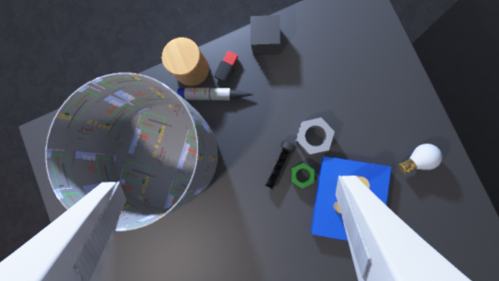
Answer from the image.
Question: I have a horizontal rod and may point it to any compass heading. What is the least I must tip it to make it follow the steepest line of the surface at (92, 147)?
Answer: around 87°

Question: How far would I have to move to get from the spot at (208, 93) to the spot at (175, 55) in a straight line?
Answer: around 57 mm

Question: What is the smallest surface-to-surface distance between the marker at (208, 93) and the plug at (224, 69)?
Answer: around 7 mm

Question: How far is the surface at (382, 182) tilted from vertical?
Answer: around 90°

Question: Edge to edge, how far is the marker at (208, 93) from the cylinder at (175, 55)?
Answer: around 4 mm

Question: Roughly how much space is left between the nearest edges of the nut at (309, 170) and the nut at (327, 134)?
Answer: around 12 mm

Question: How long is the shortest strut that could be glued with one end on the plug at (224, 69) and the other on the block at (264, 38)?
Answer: around 18 mm

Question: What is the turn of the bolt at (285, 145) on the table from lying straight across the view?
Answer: around 64°

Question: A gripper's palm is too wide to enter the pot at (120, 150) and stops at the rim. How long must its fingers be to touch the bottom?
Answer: around 108 mm

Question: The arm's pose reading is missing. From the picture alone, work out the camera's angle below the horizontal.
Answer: around 82°

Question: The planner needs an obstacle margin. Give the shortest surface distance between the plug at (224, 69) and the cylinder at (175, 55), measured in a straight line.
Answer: around 11 mm

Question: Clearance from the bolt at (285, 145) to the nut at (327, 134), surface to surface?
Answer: around 4 mm

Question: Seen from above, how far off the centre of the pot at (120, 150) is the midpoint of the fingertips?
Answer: around 123 mm

